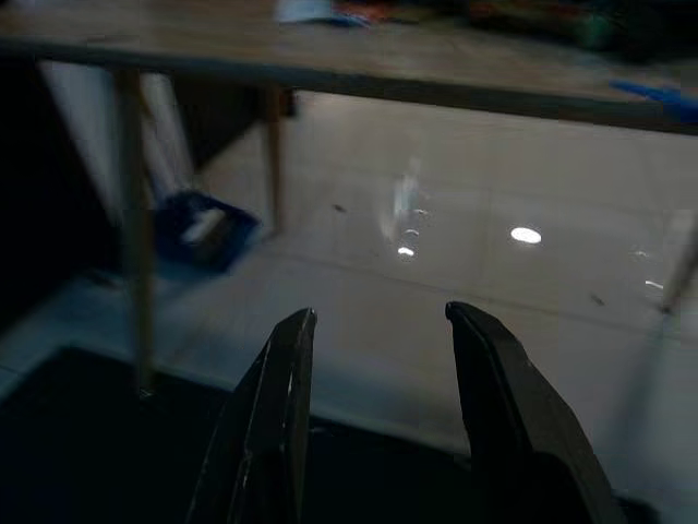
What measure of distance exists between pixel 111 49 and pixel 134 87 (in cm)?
18.0

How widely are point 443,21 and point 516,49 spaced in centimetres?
12.9

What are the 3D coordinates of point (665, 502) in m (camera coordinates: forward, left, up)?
(0.795, -0.566, -0.440)

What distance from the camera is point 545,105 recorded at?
32.4 centimetres

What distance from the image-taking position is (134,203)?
2.323 ft

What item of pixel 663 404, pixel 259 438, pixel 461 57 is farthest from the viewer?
pixel 663 404

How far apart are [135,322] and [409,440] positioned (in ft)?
1.881

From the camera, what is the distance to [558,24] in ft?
1.367

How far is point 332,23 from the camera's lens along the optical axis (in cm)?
49.8

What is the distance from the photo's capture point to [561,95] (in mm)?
319

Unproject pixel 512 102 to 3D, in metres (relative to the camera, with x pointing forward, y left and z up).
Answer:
(0.331, -0.122, 0.113)

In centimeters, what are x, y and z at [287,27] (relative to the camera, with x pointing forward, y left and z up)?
(48.2, 6.5, 24.5)

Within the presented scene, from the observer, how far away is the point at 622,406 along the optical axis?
0.935m

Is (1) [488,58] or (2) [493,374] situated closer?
(2) [493,374]

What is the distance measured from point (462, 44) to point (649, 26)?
5.95 inches

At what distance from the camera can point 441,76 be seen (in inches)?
13.93

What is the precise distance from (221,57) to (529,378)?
1.321 feet

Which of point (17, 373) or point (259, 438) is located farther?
point (17, 373)

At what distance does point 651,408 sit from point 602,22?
2.811 feet

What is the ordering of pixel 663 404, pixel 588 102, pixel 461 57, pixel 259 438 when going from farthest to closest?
pixel 663 404, pixel 461 57, pixel 588 102, pixel 259 438

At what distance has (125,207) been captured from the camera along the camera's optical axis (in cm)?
71.3

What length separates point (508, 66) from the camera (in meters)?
0.373

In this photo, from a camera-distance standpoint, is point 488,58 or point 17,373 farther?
point 17,373
